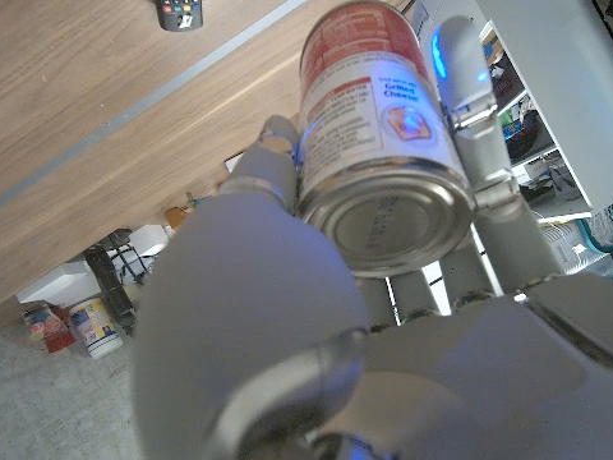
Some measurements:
Query: Distance of point (581, 125) from the lens? Give it in millimeters.
Result: 1172 millimetres
Query: If I'm looking through this camera, how far away is point (124, 346)? Give it in millimeters.
Result: 1445 millimetres
Query: At what distance from the camera does point (240, 19) appear? Give it in millimeters.
Result: 414 millimetres
Query: What depth does the camera see point (608, 217) at? Give it in millimeters.
Result: 1384 millimetres
Query: what is distance between point (233, 45) and point (124, 346)
Give it in millimeters.
Result: 1454 millimetres
Query: Estimate the camera's range to point (233, 45). Give it in millimeters.
Result: 447 millimetres
Query: Find the distance between point (293, 60) and the camera. Give it in millimeters.
Result: 537 millimetres
